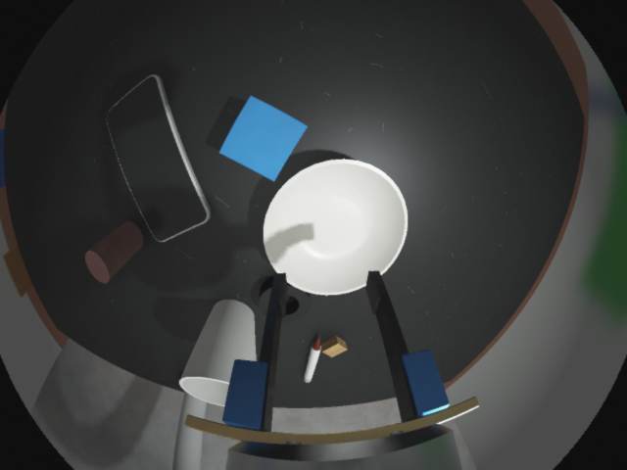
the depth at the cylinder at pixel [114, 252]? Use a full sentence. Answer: From the look of it, the cylinder at pixel [114, 252] is 13.1 centimetres from the camera.
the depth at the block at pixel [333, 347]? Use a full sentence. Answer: From the look of it, the block at pixel [333, 347] is 27.0 centimetres from the camera.
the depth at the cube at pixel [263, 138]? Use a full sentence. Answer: From the look of it, the cube at pixel [263, 138] is 12.2 centimetres from the camera.
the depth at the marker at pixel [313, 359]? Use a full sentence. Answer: From the look of it, the marker at pixel [313, 359] is 28.1 centimetres from the camera.
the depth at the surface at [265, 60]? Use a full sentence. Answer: From the look of it, the surface at [265, 60] is 12.8 centimetres from the camera.
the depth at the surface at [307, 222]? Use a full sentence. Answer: From the look of it, the surface at [307, 222] is 19.4 centimetres from the camera.
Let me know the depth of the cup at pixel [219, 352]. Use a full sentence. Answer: The cup at pixel [219, 352] has a depth from the camera of 15.3 centimetres.
